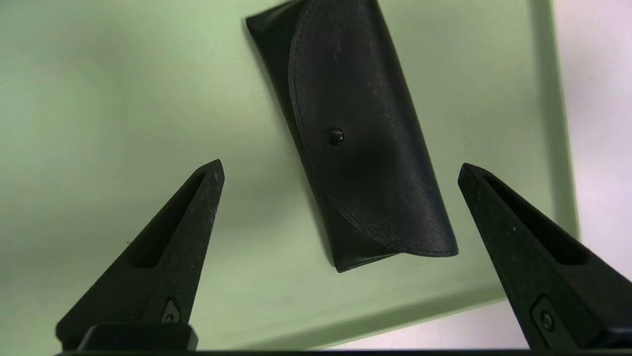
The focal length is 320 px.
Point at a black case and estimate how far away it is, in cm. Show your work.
Position in the image: (323, 42)
Opposite edges: (299, 155), (414, 112)
Span in pixels = √((414 - 299)² + (155 - 112)²) = 123 px
True span ≈ 6.9 cm
Distance = focal length · true span / span in pixels = 320 · 6.9 / 123 = 18.0 cm
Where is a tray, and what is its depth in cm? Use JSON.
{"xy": [137, 95], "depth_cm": 18.5}
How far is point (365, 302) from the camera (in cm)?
21.2
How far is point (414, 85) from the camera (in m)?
0.210
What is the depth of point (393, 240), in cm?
18.1
